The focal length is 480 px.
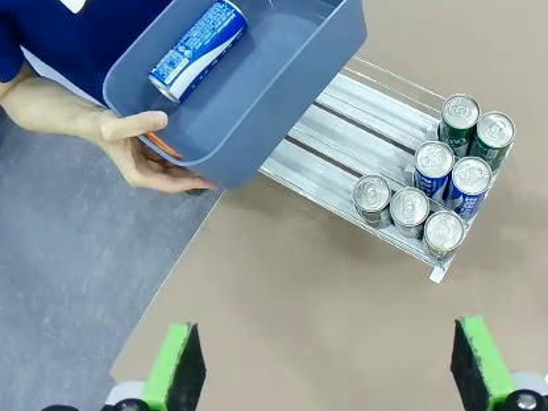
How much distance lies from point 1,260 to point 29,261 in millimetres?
193

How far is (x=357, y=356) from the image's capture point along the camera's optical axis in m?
0.678

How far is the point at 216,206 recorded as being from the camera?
31.41 inches

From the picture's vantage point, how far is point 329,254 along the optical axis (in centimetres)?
72.8

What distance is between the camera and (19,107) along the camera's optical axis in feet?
2.064

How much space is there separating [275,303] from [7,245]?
1778mm

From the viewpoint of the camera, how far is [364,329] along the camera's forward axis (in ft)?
2.250

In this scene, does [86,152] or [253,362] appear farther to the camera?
[86,152]

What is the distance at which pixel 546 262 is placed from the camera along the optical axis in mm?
630

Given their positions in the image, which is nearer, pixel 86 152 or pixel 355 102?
pixel 355 102

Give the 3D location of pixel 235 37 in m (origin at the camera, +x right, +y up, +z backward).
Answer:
(-0.053, 0.215, -0.587)

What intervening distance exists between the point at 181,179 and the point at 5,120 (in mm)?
2164

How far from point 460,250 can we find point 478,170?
0.164 meters

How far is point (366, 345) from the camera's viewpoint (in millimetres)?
678

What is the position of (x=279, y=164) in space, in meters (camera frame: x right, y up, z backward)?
(0.009, 0.068, -0.782)

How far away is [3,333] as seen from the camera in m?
1.867

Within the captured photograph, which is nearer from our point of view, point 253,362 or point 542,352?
point 542,352

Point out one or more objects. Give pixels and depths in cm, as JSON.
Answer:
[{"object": "blue can", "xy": [198, 50], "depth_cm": 56.3}, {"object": "dispenser", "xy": [340, 132], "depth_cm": 76.8}]
